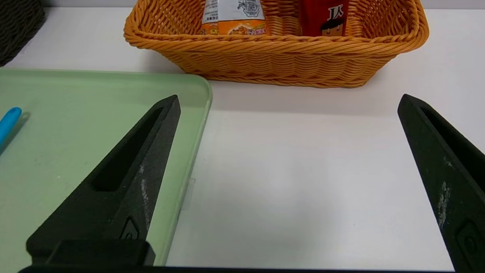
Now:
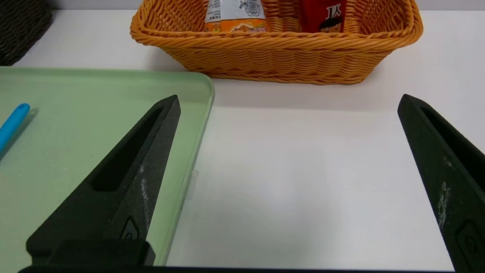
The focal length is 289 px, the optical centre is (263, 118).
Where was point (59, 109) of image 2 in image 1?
[52, 113]
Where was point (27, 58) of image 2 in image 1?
[19, 58]
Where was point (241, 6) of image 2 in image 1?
[240, 7]
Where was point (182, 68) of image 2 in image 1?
[179, 70]
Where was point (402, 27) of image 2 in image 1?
[406, 30]
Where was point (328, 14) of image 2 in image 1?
[329, 15]
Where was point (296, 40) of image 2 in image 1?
[296, 44]
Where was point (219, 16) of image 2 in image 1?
[217, 17]
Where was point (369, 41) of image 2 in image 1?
[372, 46]
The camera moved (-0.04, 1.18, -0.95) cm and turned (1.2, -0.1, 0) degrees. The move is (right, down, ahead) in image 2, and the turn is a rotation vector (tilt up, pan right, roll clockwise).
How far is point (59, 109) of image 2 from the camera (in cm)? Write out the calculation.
Same point in image 1: (52, 113)
Lens distortion: small
With the camera's turn undone = (52, 113) rotated by (-1.2, 0.1, 0) degrees = (53, 119)
Disparity in y = 119 - 109 = 10 px
Pixels from centre = 119 - 118 = 1 px
Depth = (focal length * move down - pixels from centre * move ahead) / disparity = (289 * 1.18 - 1 * (-0.95)) / 10 = (341.02 - (-0.95)) / 10 = 341.97 / 10 = 34.2 cm
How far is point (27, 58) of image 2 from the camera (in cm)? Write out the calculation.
Same point in image 1: (19, 58)
Lens distortion: small
With the camera's turn undone = (19, 58) rotated by (-1.2, 0.1, 0) degrees = (21, 64)
Disparity in x = 21 - 27 = -6 px, too small to triangulate
Depth ~ 42.1 cm
